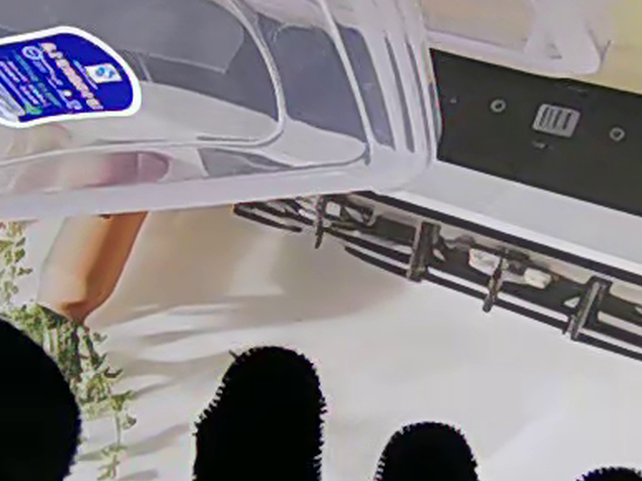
is the spot at (579, 211) more distant from the lens than the spot at (471, 4)
Format: JSON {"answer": true}
Let me check the distance from the spot at (636, 141) to the spot at (622, 257). Use mm. No need to be exact. Format: JSON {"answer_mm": 72}
How much distance lies between the spot at (579, 211) and the spot at (569, 422), point to point in mm? No need to be exact. Format: JSON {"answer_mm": 128}
What's the camera's distance to the spot at (636, 141) in mm? No need to be exact. Format: JSON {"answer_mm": 539}
i need the depth for the spot at (569, 422)
Use mm. No need to be exact. Format: JSON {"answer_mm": 487}
So how far away from us is the spot at (622, 257) in this picture in mm? No need to be exact. Format: JSON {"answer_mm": 517}
